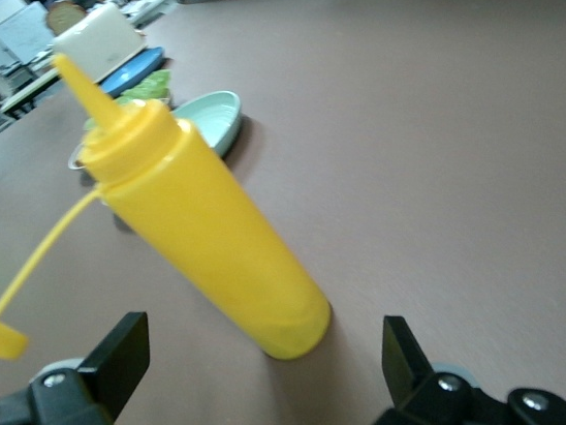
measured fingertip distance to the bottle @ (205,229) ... 0.05 m
